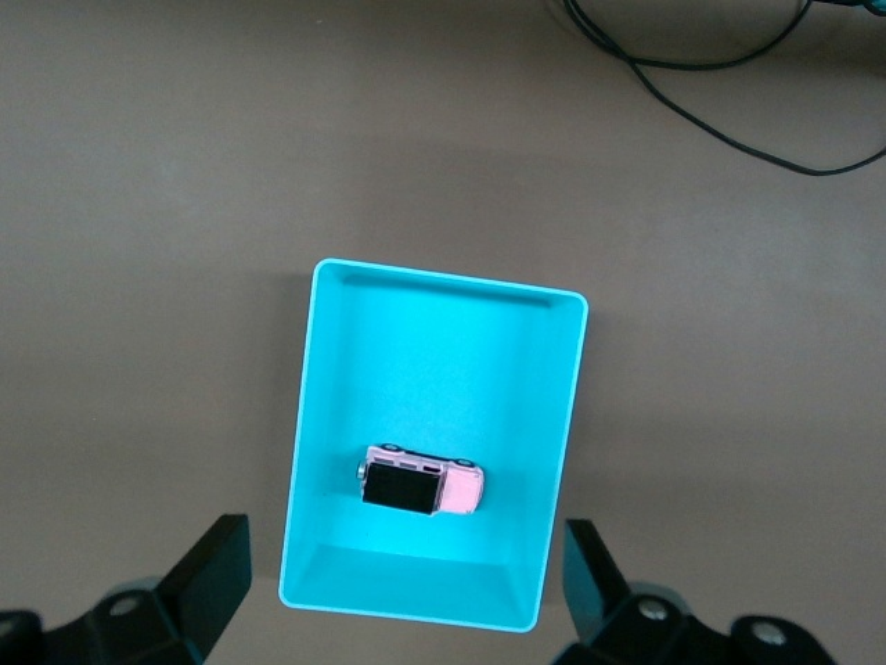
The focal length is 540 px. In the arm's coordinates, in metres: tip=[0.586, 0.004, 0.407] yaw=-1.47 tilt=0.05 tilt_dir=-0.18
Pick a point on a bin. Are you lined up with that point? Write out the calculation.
Bin: at (443, 366)
Going straight down, the gripper lands at: (427, 366)
Gap right in the image ~ 0.017 m
Gap up in the image ~ -0.001 m
Image right, in the arm's axes = (cos(yaw), sin(yaw)) = (cos(-1.47), sin(-1.47)) = (0.101, -0.995)
Image up, in the arm's axes = (-sin(yaw), cos(yaw)) = (0.995, 0.101)
Move = gap right * image right + gap up * image up = 0.017 * (0.101, -0.995) + (-0.001) * (0.995, 0.101) = (0.001, -0.017) m
Goal = tip + move = (0.586, 0.004) + (0.001, -0.017) = (0.587, -0.013) m
Length of the move = sqrt(0.001**2 + (-0.017)**2) = 0.017 m
Lined up (within 0.02 m)? 0.017 < 0.02, so yes
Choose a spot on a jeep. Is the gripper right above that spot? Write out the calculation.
Jeep: at (422, 485)
Going straight down, the gripper lands at: (427, 366)
Gap right in the image ~ -0.006 m
Gap up in the image ~ -0.112 m
Image right, in the arm's axes = (cos(yaw), sin(yaw)) = (cos(-1.47), sin(-1.47)) = (0.101, -0.995)
Image up, in the arm's axes = (-sin(yaw), cos(yaw)) = (0.995, 0.101)
Move = gap right * image right + gap up * image up = -0.006 * (0.101, -0.995) + (-0.112) * (0.995, 0.101) = (-0.112, -0.005) m
Goal = tip + move = (0.586, 0.004) + (-0.112, -0.005) = (0.474, -0.001) m
Length of the move = sqrt((-0.112)**2 + (-0.005)**2) = 0.112 m
Lined up (within 0.02 m)? 0.112 >= 0.02, so no
